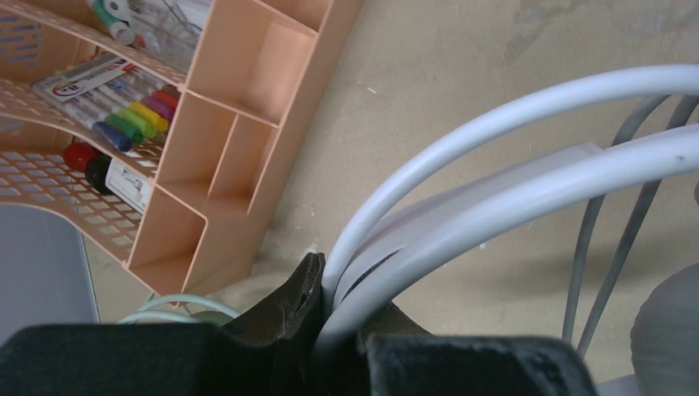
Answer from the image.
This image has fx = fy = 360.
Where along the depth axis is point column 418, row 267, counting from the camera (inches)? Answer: 2.8in.
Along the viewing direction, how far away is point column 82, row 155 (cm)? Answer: 40.1cm.
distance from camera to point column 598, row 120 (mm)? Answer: 246mm.
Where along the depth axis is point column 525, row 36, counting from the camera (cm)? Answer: 26.0cm.
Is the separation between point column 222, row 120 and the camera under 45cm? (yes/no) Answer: Yes.
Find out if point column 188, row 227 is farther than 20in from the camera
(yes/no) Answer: No.
